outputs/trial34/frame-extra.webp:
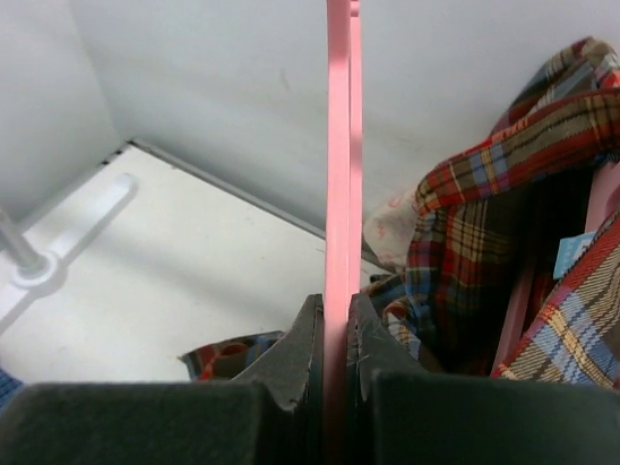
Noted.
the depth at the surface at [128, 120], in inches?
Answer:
31.8 inches
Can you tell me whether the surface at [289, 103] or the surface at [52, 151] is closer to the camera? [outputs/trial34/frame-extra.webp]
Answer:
The surface at [289, 103]
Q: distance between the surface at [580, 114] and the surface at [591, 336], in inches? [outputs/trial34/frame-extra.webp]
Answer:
4.2 inches
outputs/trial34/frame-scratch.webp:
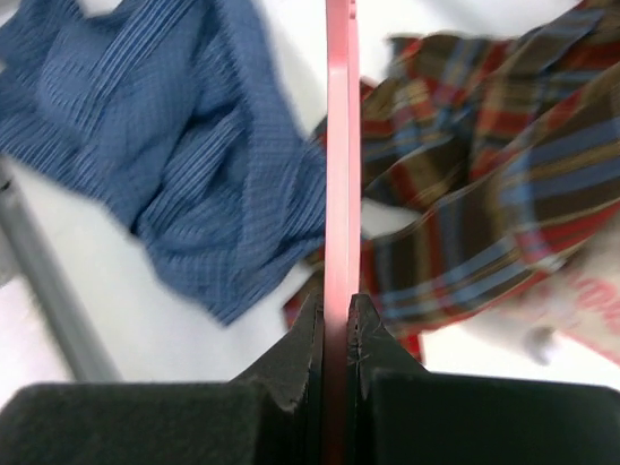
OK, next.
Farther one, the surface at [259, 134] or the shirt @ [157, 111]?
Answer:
The shirt @ [157, 111]
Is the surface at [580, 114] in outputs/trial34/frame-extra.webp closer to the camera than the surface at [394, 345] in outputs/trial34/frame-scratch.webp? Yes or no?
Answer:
No
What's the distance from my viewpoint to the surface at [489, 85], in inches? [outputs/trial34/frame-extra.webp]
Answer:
16.6 inches
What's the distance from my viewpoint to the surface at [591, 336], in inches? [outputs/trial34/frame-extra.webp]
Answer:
5.4 inches
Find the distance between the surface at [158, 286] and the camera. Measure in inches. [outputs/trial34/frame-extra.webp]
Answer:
23.6 inches
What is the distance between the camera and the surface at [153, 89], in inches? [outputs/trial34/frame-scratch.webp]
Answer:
14.4 inches
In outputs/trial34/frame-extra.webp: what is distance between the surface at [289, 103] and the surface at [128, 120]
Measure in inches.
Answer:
14.6 inches
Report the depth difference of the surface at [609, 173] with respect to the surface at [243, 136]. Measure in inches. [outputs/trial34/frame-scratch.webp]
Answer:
-8.3 inches
